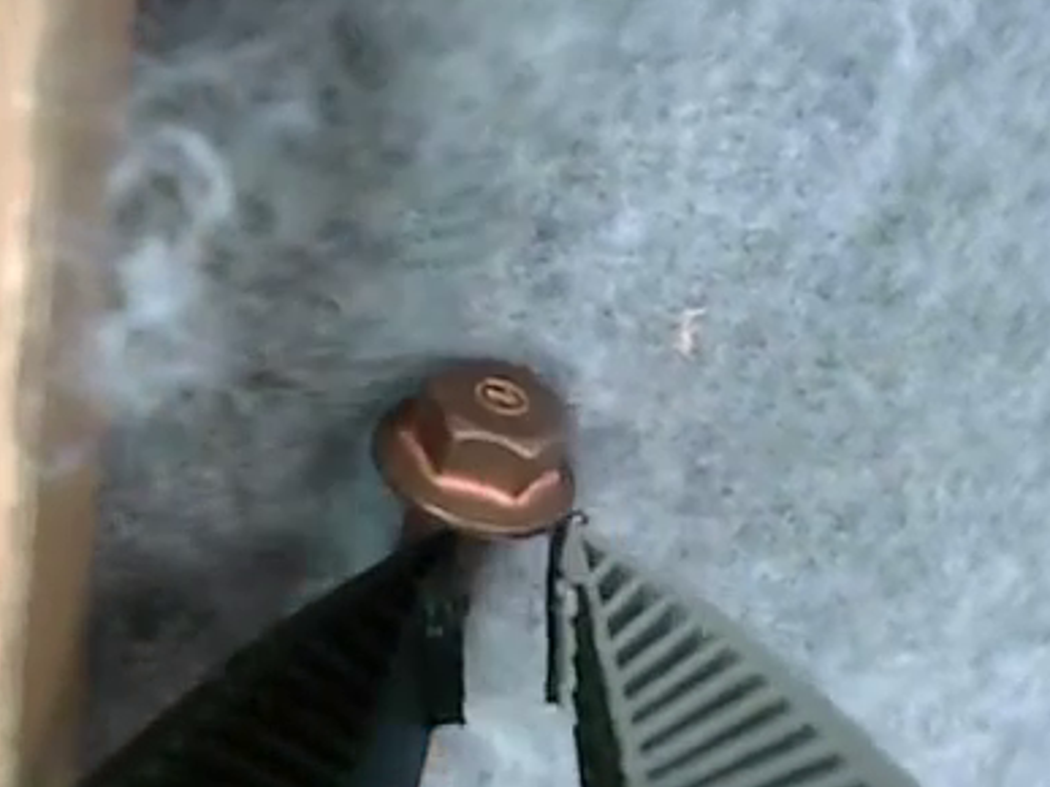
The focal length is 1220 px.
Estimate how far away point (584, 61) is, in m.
0.10
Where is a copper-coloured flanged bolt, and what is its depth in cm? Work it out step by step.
Position in the image: (470, 446)
Edge pixels: (375, 449), (565, 449)
Apparent span = 565 - 375 = 190 px
Real span: about 1.8 cm
Distance from the camera = focal length * real span / apparent span = 1220 * 1.8 / 190 = 11.6 cm
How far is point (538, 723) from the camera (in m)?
0.14
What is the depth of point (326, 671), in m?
0.11
